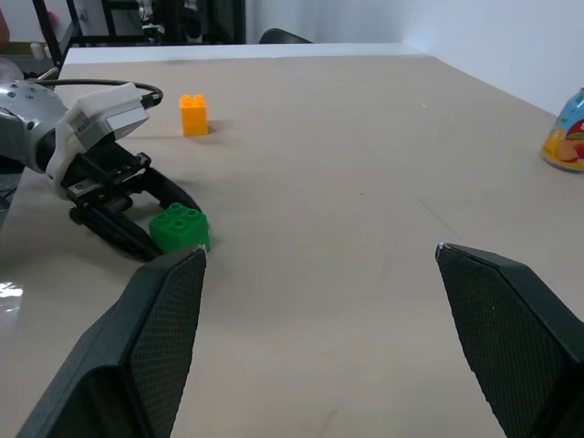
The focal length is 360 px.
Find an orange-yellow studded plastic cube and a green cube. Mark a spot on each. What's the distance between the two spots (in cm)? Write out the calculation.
Orange-yellow studded plastic cube: at (193, 109), depth ≈ 44.6 cm
Green cube: at (181, 227), depth ≈ 27.1 cm
Difference in the image plane ≈ 14.8 cm
Depth difference = 44.6 - 27.1 = 17.5 cm
Distance = √(difference in the image plane² + depth difference²) = √(14.8² + 17.5²) = 22.9 cm
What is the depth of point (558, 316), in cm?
6.3
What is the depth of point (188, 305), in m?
0.087
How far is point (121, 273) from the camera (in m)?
0.279
